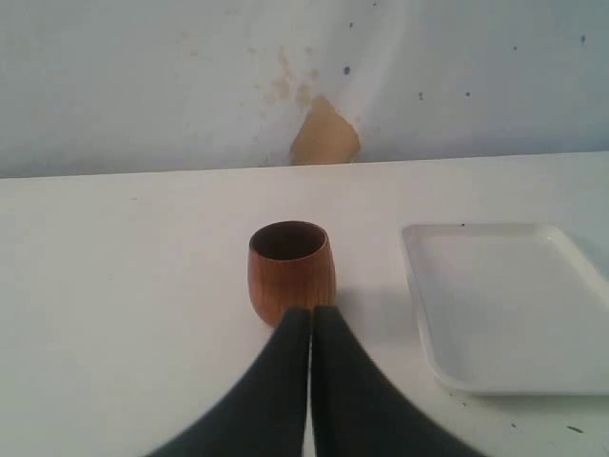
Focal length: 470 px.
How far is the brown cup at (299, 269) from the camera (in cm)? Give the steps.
Actual span ≈ 7.3 cm
Endpoints: (247, 280), (333, 263)
Apparent span = √((333 − 247)² + (280 − 263)²) = 88 px
Depth = focal length × actual span / apparent span = 470 × 7.3 / 88 = 39.0 cm
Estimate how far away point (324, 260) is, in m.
0.375
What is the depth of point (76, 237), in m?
0.580
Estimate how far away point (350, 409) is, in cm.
7.1
